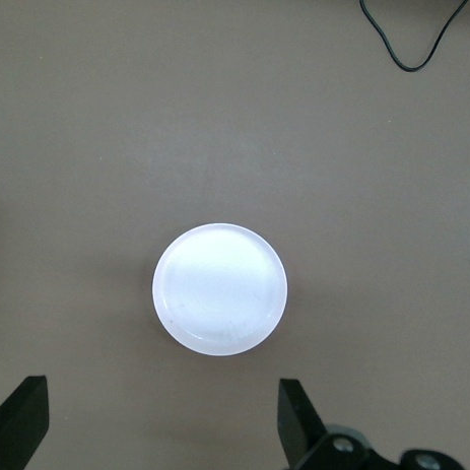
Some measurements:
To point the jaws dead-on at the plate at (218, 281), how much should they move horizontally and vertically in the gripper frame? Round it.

You'd move 5 centimetres right and 4 centimetres down.

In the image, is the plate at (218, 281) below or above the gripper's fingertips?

The plate at (218, 281) appears above the gripper's fingertips in the image.

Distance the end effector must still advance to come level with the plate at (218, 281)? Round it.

The plate at (218, 281) is 39 centimetres ahead.

